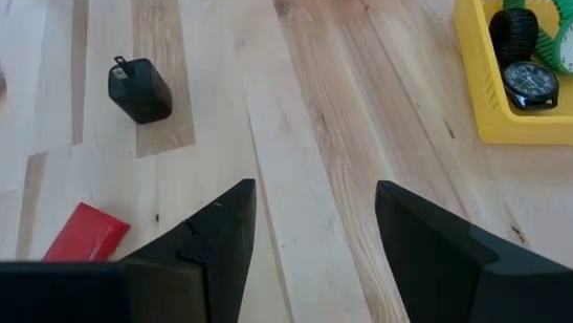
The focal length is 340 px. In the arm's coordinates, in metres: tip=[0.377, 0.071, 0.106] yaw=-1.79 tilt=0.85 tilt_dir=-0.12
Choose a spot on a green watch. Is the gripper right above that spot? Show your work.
Green watch: pixel (563, 30)
Spot straight below the gripper: (321, 255)
Error right in the image ≈ 0.167 m
Error up in the image ≈ 0.134 m
Image right, in the arm's axes = (cos(yaw), sin(yaw)) = (cos(-1.79), sin(-1.79)) = (-0.217, -0.976)
Image up, in the arm's axes = (-sin(yaw), cos(yaw)) = (0.976, -0.217)
Move = error right * image right + error up * image up = 0.167 * (-0.217, -0.976) + 0.134 * (0.976, -0.217) = (0.095, -0.192) m
Target = tip + move = (0.377, 0.071) + (0.095, -0.192) = (0.472, -0.121) m
Length of the move = sqrt(0.095^2 + (-0.192)^2) = 0.214 m
Lined up (within 0.02 m)? 0.214 >= 0.02, so no
